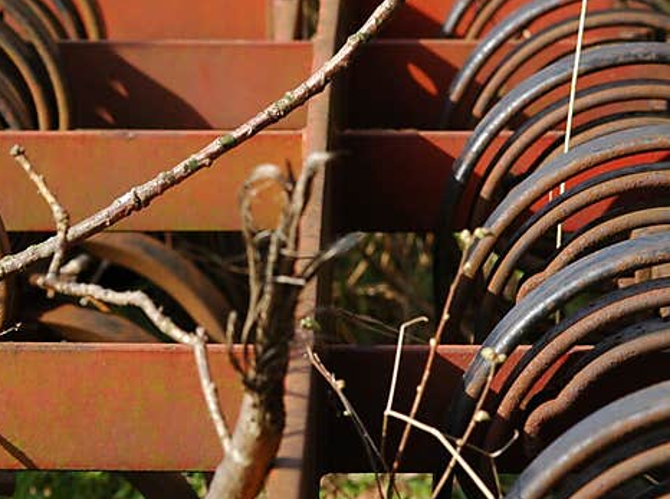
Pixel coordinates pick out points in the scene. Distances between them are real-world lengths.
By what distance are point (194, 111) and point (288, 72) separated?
28cm

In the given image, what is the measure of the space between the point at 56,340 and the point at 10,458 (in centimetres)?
166

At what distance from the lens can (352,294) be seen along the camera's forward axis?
34.4 feet

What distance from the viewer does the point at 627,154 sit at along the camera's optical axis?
540 centimetres

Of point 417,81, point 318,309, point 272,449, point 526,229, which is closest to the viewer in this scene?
point 272,449

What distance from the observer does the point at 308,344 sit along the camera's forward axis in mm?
4621

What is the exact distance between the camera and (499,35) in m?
7.35

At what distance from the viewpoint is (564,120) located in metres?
6.72

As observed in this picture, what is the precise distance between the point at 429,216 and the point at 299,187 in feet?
11.7

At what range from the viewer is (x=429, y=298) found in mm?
10513

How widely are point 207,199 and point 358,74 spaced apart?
4.85ft

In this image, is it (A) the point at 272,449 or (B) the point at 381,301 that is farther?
(B) the point at 381,301

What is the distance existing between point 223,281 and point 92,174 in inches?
136

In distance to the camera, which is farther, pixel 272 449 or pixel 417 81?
pixel 417 81

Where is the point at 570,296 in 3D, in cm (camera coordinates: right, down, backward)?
(35, 7, -473)

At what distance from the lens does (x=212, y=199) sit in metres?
6.61

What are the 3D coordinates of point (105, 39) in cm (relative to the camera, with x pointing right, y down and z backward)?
(-62, -57, -866)

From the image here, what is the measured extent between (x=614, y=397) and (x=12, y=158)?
165 centimetres

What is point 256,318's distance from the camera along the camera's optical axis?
3591 millimetres

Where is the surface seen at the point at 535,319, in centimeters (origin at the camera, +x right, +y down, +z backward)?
(30, 11, -482)

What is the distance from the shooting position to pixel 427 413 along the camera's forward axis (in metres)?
5.22

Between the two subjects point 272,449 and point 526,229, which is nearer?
point 272,449

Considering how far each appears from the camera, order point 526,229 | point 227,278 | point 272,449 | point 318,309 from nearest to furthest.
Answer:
point 272,449 < point 318,309 < point 526,229 < point 227,278
